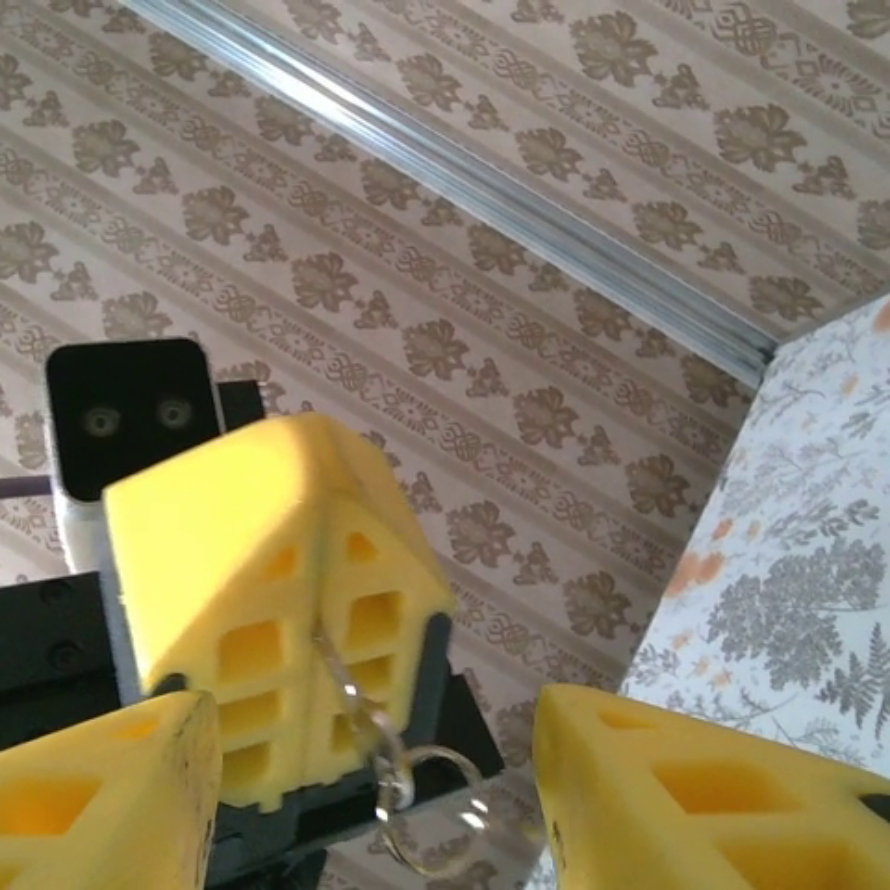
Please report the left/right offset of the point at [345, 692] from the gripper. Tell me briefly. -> Roughly 0.2 in left for the point at [345, 692].
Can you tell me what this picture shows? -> A close-up from a gripper's camera shows its two yellow fingers in front of another robotic gripper with yellow fingers and a shiny metal object with a ring, against patterned beige and white floral surfaces.
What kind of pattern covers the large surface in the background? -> Brown floral motifs and stripes on beige.
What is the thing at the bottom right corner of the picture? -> It's a yellow gripper finger with hollow, window-like openings in it.
